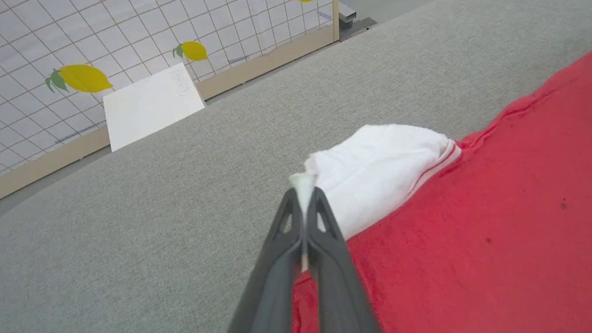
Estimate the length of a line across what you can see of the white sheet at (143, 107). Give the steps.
True size ≈ 22.8 cm
Endpoints: (107, 124), (194, 84)
Apparent size = √((194 - 107)² + (124 - 84)²) = 96 px
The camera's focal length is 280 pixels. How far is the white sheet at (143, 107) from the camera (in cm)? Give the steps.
Depth = focal length · true size / apparent size = 280 · 22.8 / 96 = 66.5 cm
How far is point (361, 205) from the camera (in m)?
0.14
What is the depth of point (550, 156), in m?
0.21
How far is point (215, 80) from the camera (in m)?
0.83
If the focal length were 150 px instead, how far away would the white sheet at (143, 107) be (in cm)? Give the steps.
Depth = focal length · true size / apparent size = 150 · 22.8 / 96 = 35.6 cm
